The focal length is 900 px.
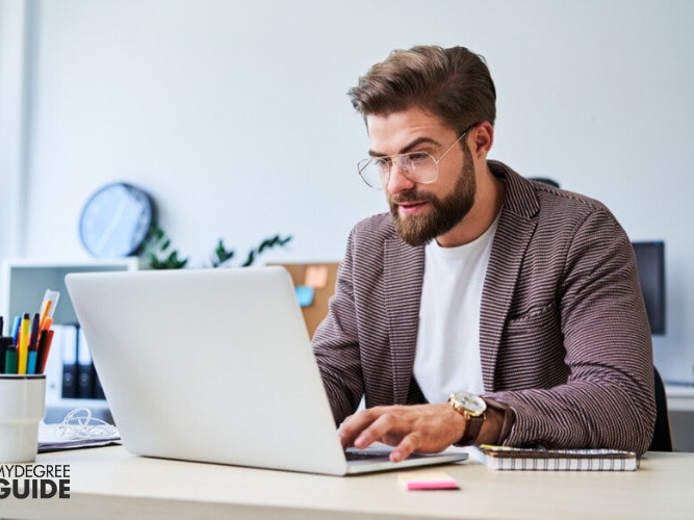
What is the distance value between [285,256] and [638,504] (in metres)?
3.09

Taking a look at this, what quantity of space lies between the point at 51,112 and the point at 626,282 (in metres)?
3.51

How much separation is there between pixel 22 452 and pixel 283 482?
33 centimetres

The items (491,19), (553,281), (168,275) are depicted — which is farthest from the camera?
(491,19)

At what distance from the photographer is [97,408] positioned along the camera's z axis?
3.12 meters

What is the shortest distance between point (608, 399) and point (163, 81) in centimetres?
329

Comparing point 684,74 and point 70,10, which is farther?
point 70,10

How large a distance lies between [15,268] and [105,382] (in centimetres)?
283

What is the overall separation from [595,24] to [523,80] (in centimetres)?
34

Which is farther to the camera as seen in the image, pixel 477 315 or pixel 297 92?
pixel 297 92

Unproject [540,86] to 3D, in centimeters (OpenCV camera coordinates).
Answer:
(77, -69, 360)

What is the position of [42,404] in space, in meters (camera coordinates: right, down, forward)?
(-0.35, 0.17, 1.03)

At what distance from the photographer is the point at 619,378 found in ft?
4.04

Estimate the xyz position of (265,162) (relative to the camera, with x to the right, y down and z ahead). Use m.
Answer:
(-0.35, -0.42, 3.92)

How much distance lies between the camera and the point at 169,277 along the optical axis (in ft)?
3.29

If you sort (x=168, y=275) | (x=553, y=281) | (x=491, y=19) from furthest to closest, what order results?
(x=491, y=19) > (x=553, y=281) > (x=168, y=275)

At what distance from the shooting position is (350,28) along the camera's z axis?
152 inches

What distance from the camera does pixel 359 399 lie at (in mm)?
1585

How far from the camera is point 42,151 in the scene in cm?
425

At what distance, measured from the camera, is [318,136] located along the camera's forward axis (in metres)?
3.86

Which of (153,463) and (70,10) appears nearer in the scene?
(153,463)

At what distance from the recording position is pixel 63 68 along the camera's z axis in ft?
14.0

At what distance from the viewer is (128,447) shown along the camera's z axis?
1137mm
